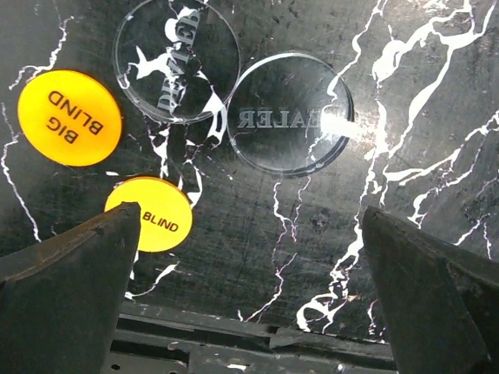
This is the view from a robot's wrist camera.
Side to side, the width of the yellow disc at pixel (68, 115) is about 4.9 cm.
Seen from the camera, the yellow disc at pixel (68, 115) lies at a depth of 18.2 cm.
